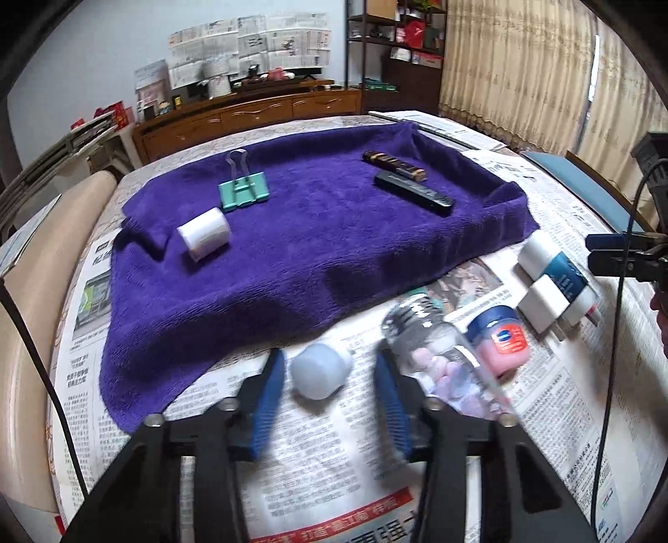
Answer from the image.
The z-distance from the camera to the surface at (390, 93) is 184.4 centimetres.
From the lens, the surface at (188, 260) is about 17.1 centimetres away.
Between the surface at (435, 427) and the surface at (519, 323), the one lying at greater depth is the surface at (519, 323).
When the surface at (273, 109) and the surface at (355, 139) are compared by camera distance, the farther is the surface at (273, 109).
